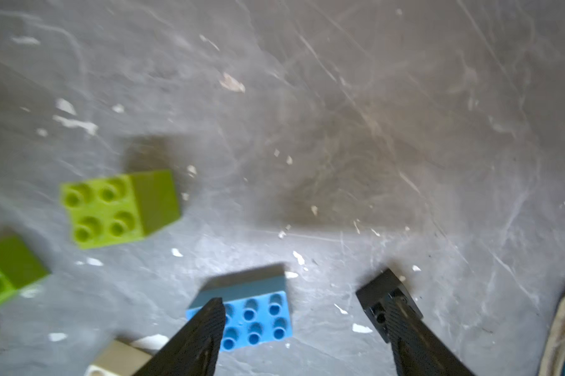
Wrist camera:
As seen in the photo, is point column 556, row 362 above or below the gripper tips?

below

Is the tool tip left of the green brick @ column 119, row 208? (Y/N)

N

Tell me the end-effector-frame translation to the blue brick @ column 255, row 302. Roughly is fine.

left 3cm, then down 4cm, then forward 3cm

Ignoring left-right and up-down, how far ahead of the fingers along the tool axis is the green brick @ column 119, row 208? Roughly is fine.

3cm

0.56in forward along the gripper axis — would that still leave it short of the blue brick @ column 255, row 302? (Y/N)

Y

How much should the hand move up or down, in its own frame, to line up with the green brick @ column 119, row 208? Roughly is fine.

up 3cm

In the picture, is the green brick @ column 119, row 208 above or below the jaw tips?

above

